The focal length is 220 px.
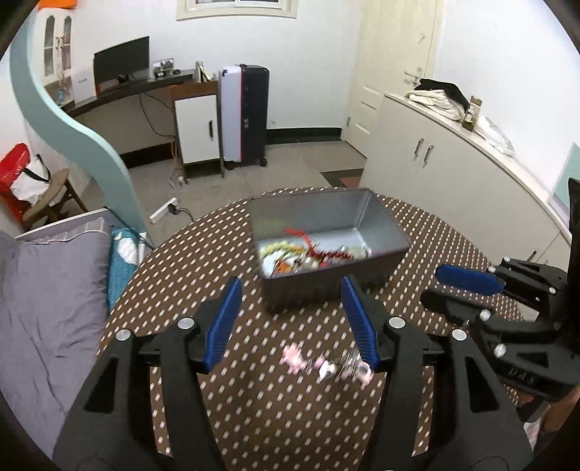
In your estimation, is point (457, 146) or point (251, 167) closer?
point (457, 146)

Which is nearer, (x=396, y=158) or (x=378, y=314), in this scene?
(x=378, y=314)

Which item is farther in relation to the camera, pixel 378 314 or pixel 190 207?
pixel 190 207

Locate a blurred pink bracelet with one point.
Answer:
(326, 364)

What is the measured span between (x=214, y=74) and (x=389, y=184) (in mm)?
1619

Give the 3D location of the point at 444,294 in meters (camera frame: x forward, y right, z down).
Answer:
(0.113, 0.098, 0.045)

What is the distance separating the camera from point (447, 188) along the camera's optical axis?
84.1cm

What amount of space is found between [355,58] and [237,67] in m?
1.337

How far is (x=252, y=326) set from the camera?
188 millimetres

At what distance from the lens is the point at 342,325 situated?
196mm

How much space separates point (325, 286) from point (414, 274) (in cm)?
13.6

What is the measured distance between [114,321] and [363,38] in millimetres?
2502

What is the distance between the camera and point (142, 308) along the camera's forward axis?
180 millimetres

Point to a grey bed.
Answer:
(47, 290)

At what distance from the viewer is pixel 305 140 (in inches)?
88.38

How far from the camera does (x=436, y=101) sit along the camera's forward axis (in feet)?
3.008

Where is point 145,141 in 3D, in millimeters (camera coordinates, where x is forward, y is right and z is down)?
(1637, -1330, -761)

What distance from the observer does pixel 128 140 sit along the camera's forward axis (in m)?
1.547

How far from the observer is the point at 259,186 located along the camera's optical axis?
1.552 metres

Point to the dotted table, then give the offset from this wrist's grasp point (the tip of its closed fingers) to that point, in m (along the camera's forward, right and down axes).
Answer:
(203, 261), offset (0.104, -0.098, 0.006)
